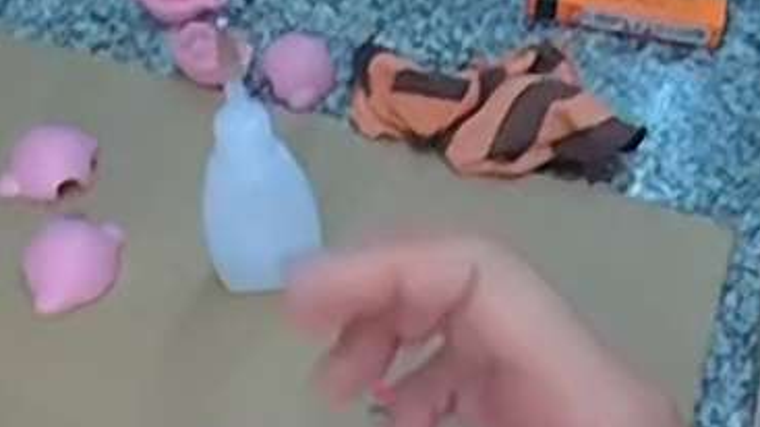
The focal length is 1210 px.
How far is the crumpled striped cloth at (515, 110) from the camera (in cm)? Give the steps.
Edges: (349, 116), (645, 129)
True size ≈ 10.8 cm
Size in pixels = √((645 - 349)² + (129 - 116)²) = 296 px
Depth = focal length × true size / size in pixels = 1210 × 10.8 / 296 = 44.1 cm
